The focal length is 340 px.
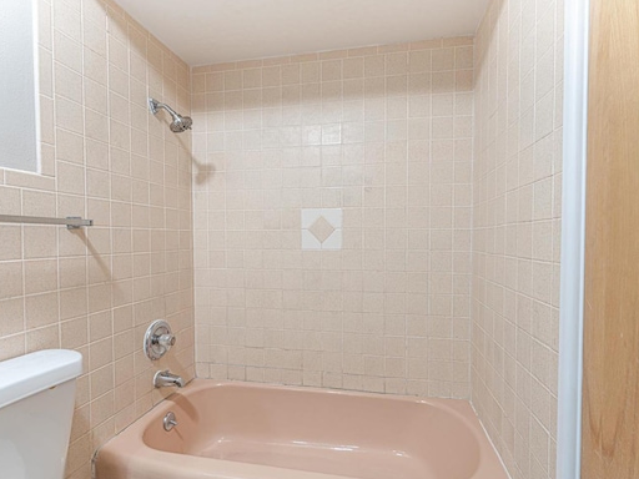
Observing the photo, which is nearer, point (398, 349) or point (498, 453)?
point (498, 453)

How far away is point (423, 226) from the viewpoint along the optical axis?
171 centimetres

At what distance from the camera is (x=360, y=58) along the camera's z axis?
1756 millimetres

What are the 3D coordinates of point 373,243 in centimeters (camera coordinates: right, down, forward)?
(28, 2, 176)

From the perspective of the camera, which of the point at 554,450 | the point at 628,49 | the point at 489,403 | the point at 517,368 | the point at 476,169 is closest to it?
the point at 628,49

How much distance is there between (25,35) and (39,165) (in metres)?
0.39

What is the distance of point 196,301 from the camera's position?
1957mm

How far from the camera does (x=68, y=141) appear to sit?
119 centimetres

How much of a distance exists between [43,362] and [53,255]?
348mm

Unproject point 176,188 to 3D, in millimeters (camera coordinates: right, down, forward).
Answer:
(-751, -264, 1798)

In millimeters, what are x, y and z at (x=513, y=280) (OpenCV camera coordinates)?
(627, 132, 1081)

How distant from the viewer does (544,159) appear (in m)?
0.88

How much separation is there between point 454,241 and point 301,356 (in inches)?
39.8

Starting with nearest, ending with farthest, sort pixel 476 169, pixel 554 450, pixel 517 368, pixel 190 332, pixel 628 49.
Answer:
pixel 628 49
pixel 554 450
pixel 517 368
pixel 476 169
pixel 190 332

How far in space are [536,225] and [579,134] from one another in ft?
0.84

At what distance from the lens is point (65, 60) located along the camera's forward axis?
46.6 inches

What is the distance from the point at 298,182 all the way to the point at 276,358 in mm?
976

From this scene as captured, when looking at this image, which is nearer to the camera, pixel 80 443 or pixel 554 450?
pixel 554 450

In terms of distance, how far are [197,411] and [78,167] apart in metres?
1.31

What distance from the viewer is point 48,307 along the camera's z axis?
1093mm

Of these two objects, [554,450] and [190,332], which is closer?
[554,450]

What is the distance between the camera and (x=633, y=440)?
0.60 meters

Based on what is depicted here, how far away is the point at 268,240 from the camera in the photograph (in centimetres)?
188
